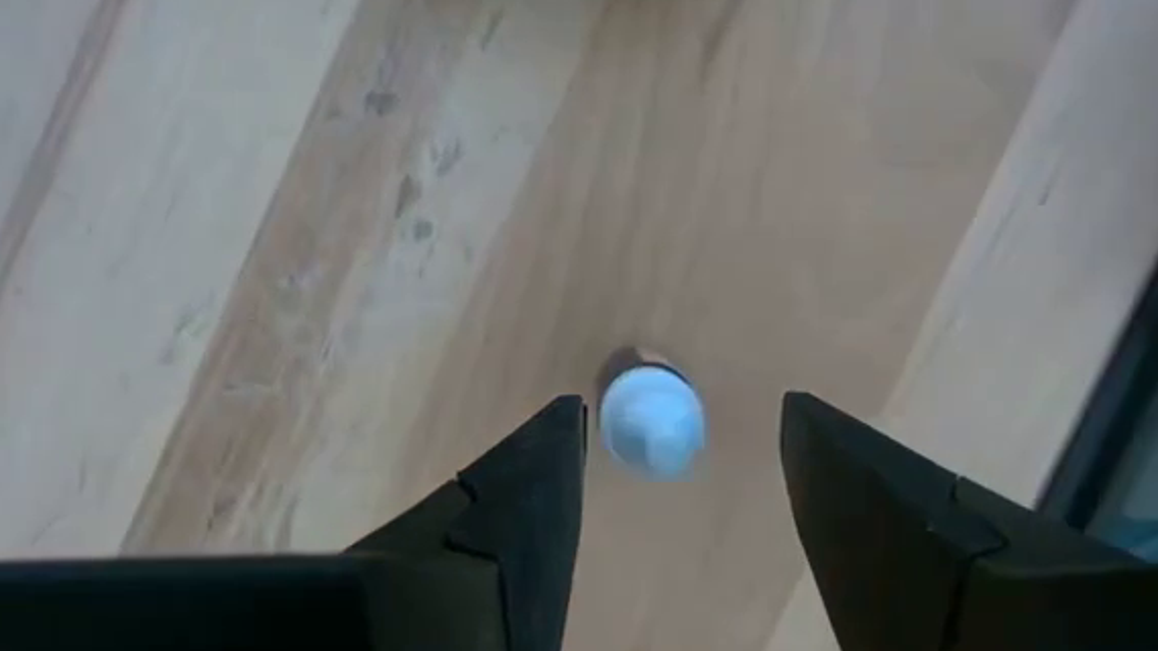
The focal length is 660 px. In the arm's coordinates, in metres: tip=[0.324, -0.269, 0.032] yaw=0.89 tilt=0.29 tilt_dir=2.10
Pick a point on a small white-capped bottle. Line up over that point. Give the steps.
Small white-capped bottle: pixel (654, 420)
Spot straight below the gripper: (673, 408)
Gap right in the picture ≈ -0.004 m
Gap up in the picture ≈ -0.002 m
Picture right, in the arm's axes = (cos(yaw), sin(yaw)) = (cos(0.89), sin(0.89)) = (0.629, 0.777)
Picture up, in the arm's axes = (-sin(yaw), cos(yaw)) = (-0.777, 0.629)
Move = gap right × picture right + gap up × picture up = -0.004 × (0.629, 0.777) + (-0.002) × (-0.777, 0.629) = (-0.001, -0.004) m
Target = tip + move = (0.324, -0.269) + (-0.001, -0.004) = (0.323, -0.273) m
Distance to move = √((-0.001)² + (-0.004)²) = 0.004 m
Lined up already (within 0.02 m)? 0.004 < 0.02, so yes
